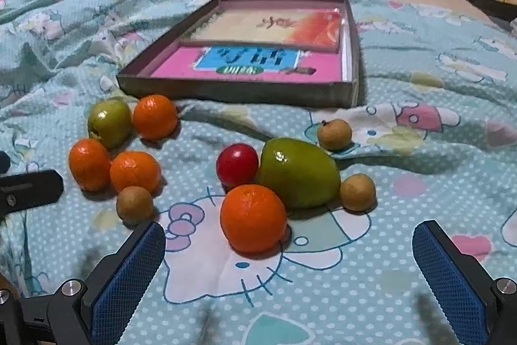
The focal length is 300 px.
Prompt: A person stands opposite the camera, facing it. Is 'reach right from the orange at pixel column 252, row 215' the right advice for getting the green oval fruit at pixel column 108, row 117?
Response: Yes

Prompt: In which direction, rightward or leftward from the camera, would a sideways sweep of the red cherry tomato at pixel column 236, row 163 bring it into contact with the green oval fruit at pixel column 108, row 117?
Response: Leftward

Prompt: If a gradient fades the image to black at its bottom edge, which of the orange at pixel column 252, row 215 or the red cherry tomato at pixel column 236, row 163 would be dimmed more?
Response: The orange

